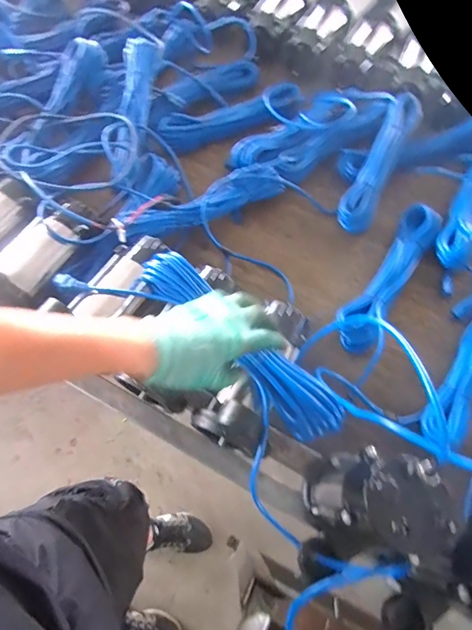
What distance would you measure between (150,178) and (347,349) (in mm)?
498

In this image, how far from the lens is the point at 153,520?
1134 millimetres

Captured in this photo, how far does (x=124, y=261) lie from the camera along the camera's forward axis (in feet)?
2.077

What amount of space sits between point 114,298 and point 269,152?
43.9 centimetres

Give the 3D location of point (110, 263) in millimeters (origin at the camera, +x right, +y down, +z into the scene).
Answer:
(-210, -86, 626)

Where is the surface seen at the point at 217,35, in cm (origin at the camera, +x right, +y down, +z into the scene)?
(-4.4, -68.7, 92.0)

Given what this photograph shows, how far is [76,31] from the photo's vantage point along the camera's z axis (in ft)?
2.944

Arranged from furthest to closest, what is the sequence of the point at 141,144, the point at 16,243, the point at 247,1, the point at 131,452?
the point at 131,452 → the point at 247,1 → the point at 141,144 → the point at 16,243

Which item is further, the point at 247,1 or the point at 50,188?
the point at 247,1

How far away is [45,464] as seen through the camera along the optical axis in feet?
4.135

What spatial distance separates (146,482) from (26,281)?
90.0 cm

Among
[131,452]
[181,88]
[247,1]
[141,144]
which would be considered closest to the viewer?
[141,144]

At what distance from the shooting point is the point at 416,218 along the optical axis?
75.0 centimetres

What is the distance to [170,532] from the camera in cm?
113.7

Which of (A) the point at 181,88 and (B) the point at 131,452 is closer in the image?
(A) the point at 181,88

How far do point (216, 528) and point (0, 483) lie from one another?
0.720 meters

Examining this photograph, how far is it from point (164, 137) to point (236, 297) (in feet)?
1.730

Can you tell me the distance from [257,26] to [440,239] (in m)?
0.689

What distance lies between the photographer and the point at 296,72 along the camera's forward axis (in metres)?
0.909

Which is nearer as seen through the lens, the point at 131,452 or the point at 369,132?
the point at 369,132

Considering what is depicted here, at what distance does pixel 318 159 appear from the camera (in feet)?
2.643

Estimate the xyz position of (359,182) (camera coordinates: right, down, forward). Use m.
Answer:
(0.249, -0.267, 0.752)

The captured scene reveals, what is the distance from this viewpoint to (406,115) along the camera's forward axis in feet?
2.582
